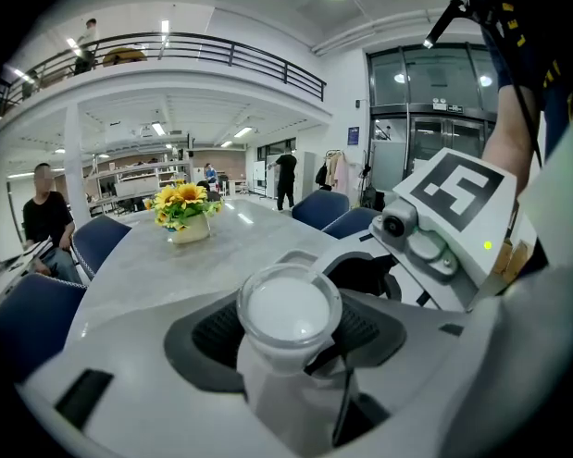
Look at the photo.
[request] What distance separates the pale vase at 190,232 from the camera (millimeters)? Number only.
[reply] 362
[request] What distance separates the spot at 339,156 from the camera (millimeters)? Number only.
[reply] 2825
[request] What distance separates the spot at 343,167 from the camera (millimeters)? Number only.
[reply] 2973
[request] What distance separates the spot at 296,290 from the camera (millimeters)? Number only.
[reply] 82
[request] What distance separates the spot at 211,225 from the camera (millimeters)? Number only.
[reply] 516
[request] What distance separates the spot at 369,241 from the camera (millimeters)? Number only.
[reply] 119
